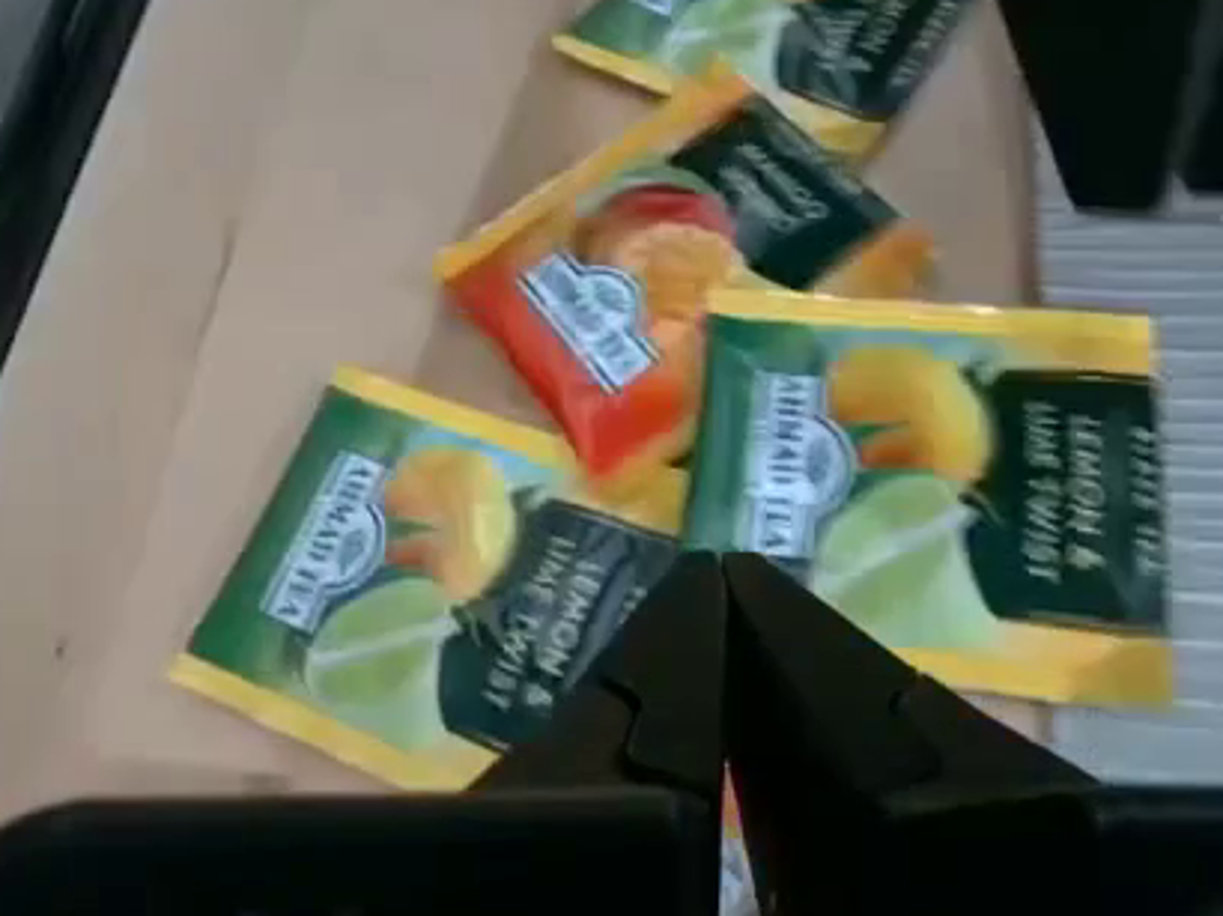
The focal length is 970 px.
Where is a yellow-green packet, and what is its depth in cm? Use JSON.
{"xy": [926, 460], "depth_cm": 16.2}
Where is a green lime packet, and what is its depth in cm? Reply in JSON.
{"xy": [439, 580], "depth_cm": 17.2}
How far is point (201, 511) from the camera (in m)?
0.191
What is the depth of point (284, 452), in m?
0.193
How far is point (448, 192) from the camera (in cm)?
21.1
